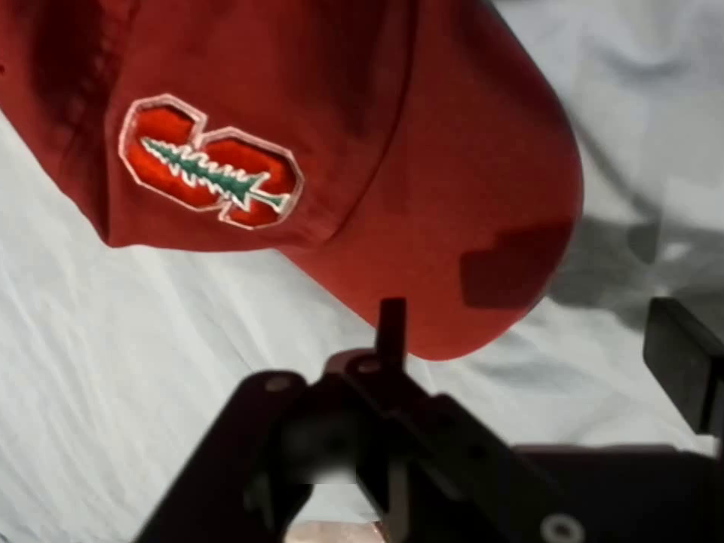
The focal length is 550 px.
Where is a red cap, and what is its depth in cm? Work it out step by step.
Pixel: (455, 150)
Endpoints: (53, 180), (581, 180)
Size in the image = 581 - 53 = 528 px
True size ≈ 18.6 cm
Distance from the camera = focal length * true size / size in the image = 550 * 18.6 / 528 = 19.4 cm
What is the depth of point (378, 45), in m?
0.170
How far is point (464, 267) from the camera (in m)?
0.204
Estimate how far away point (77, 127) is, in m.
0.191
